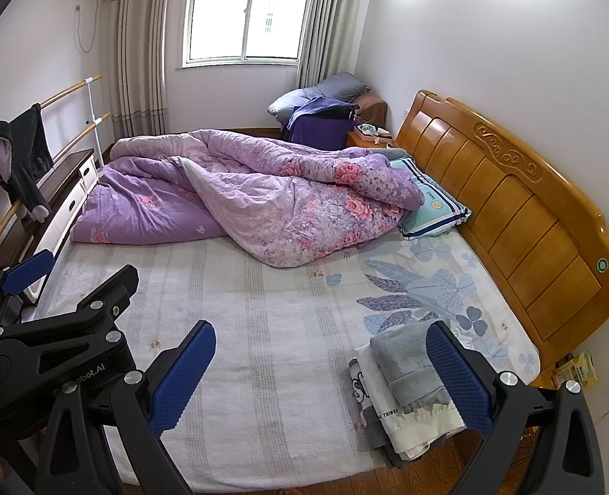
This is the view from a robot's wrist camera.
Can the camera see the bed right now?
yes
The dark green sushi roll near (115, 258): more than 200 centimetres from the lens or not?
no dark green sushi roll in this image
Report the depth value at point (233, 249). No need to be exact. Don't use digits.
one hundred one centimetres
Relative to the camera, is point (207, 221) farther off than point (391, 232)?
no
